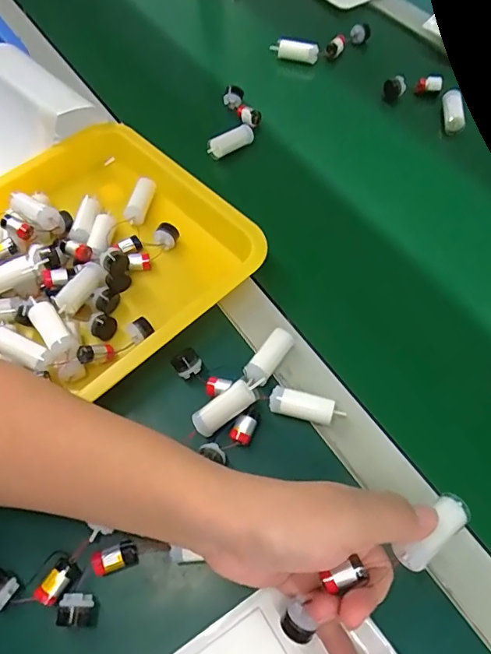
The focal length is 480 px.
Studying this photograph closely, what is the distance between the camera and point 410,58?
0.642 metres

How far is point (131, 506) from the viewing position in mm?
273

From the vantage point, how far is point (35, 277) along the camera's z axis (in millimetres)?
418

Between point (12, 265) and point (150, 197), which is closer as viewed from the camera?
point (12, 265)

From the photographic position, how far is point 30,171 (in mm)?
490

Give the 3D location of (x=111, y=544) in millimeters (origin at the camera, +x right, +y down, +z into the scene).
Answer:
(-93, 150, 329)

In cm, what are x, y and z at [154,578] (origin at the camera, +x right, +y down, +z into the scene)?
(-6.2, 17.1, 32.3)

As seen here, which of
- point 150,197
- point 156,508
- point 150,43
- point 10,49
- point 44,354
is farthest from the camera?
point 150,43

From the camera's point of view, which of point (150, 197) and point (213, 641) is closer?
point (213, 641)

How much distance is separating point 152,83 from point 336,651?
1.268 m

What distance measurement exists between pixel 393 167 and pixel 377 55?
19.2 cm

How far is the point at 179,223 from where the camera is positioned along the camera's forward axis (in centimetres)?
46.1

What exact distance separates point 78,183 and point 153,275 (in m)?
0.153

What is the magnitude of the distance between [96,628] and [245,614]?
3.86 inches

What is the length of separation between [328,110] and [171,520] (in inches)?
20.08

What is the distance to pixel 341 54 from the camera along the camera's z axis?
2.098ft

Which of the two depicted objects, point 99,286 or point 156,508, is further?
point 99,286

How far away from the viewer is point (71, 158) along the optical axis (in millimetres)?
512

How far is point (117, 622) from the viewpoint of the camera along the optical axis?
12.31 inches

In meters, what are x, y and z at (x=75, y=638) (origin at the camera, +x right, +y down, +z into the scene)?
(-0.110, 0.202, 0.309)

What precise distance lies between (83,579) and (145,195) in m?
0.343

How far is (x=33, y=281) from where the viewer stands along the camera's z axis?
1.374 ft

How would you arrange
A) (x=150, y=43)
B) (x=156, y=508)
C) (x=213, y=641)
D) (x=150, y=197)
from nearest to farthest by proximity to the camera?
(x=156, y=508) → (x=213, y=641) → (x=150, y=197) → (x=150, y=43)
